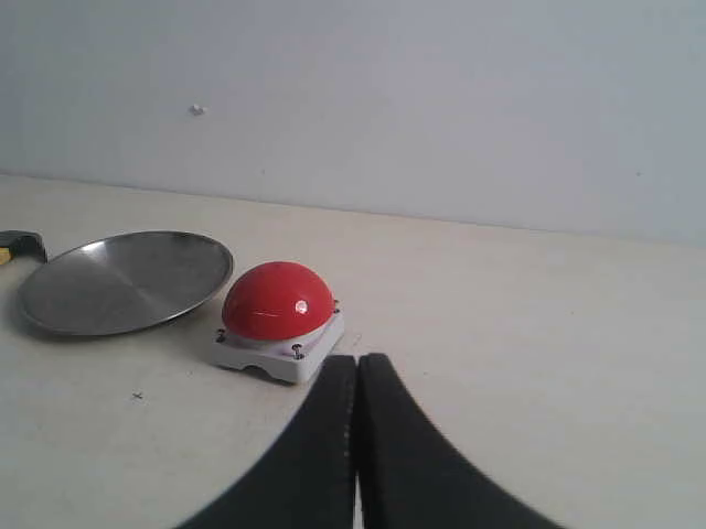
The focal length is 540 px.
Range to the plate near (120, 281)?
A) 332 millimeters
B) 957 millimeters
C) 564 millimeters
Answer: C
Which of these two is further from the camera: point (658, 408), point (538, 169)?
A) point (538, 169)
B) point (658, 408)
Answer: A
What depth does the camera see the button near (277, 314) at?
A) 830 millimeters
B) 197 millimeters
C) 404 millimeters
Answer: C
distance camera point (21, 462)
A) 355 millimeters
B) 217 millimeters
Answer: A
